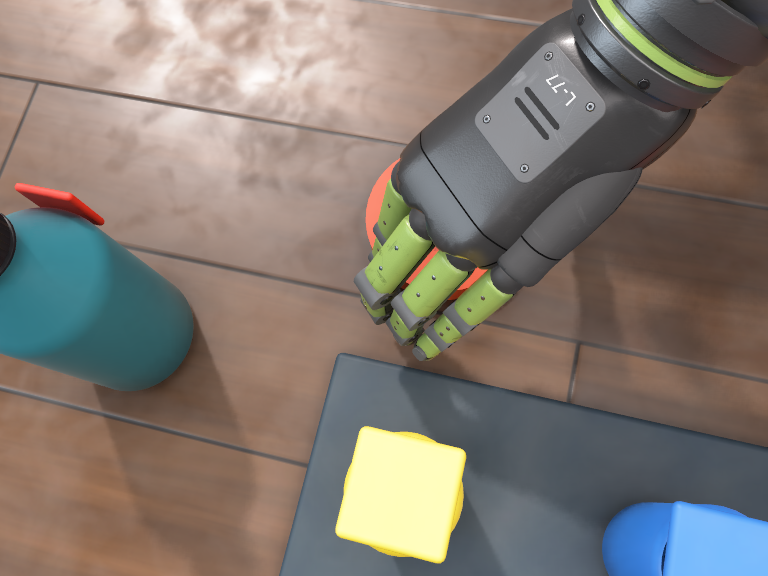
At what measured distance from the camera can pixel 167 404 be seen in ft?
1.309

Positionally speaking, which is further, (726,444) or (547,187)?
(726,444)

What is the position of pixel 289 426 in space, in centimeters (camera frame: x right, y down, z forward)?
(-5.3, 7.7, 38.9)

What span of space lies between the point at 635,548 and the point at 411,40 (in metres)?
0.327

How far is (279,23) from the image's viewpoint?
466mm

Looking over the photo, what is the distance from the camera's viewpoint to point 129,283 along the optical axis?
32.6 cm

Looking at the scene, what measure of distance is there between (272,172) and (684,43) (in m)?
0.276

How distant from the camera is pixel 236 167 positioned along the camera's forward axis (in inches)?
17.26

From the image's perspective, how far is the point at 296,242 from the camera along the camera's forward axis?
16.54 inches

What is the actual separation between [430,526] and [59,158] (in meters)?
0.345

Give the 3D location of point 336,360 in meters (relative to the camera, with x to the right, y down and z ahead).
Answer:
(-0.027, 0.041, 0.390)

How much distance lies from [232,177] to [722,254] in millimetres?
294

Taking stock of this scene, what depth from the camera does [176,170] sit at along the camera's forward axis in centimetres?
44.2

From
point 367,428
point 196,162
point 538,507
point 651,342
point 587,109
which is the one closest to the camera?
point 587,109

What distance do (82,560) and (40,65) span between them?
323 mm

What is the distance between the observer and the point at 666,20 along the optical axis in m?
0.205

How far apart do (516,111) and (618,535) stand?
0.198 meters

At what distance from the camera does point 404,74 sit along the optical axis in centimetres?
44.6

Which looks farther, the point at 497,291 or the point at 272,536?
the point at 272,536

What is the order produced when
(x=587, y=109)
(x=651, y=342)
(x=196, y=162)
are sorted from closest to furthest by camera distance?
(x=587, y=109), (x=651, y=342), (x=196, y=162)

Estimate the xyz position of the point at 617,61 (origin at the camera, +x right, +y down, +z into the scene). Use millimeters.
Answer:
(74, -72, 222)

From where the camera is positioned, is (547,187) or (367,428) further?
(367,428)

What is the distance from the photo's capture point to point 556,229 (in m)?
0.257
